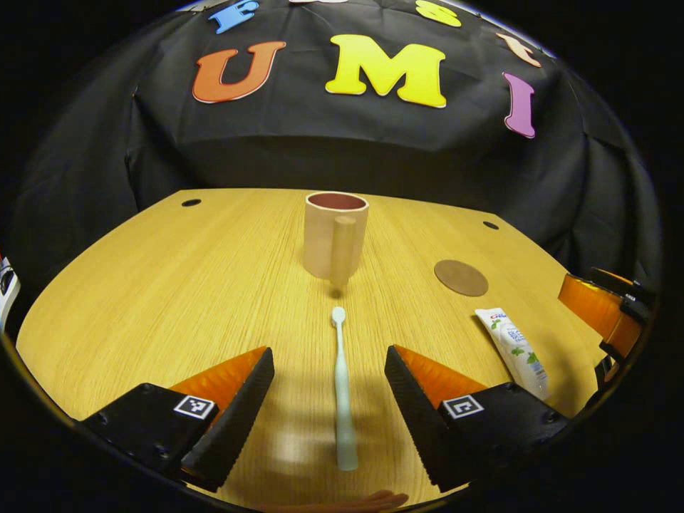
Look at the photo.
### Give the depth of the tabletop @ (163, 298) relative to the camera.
The tabletop @ (163, 298) sits about 20.6 cm away.

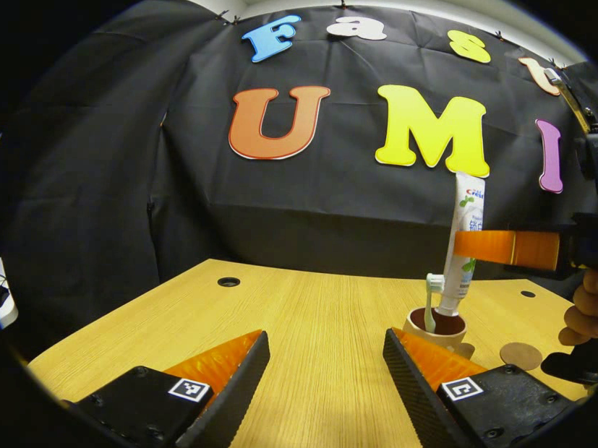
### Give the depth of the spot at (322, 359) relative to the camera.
The spot at (322, 359) sits about 25.5 cm away.

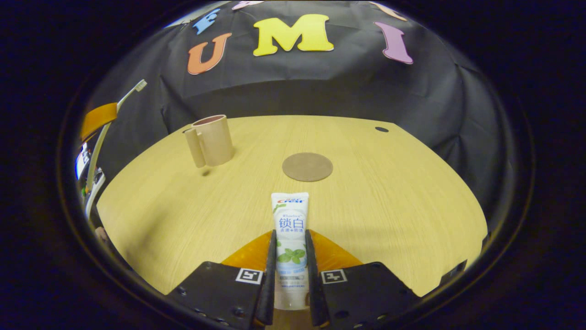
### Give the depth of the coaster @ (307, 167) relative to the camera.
The coaster @ (307, 167) sits about 26.1 cm away.

